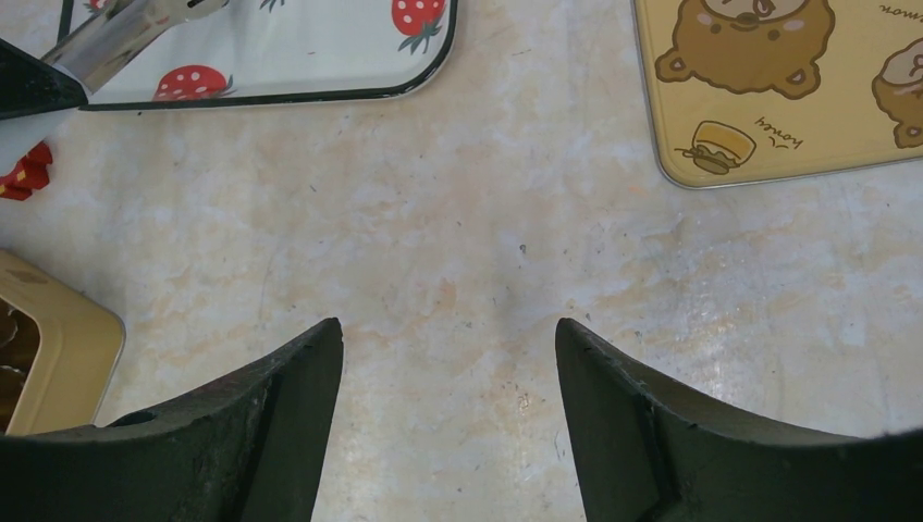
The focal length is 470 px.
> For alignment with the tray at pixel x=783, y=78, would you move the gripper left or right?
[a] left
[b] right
[b]
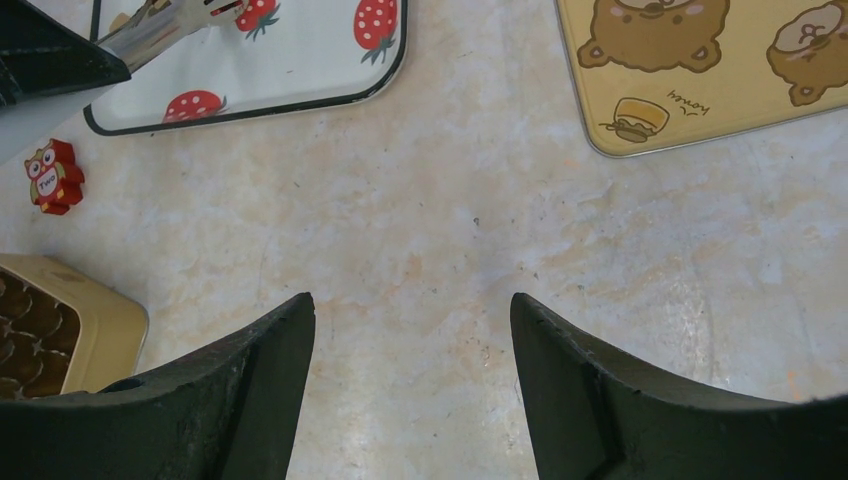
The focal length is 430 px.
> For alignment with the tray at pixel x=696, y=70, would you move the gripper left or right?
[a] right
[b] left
[a]
